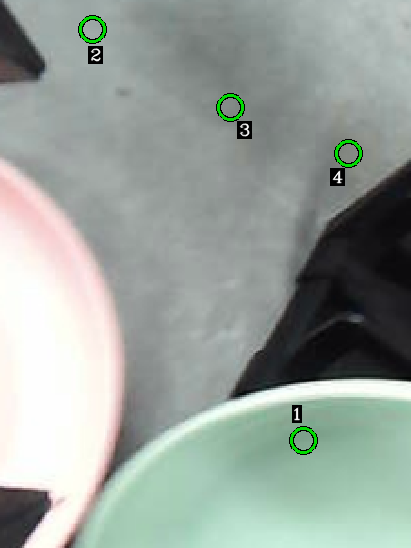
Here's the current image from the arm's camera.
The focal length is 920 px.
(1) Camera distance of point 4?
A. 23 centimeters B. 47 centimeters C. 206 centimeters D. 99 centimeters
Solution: B
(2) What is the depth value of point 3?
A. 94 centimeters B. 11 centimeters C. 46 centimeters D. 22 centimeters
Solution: C
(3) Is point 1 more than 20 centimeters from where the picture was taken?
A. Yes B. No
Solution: A
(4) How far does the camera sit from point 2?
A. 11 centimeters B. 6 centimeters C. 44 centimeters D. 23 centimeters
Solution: C
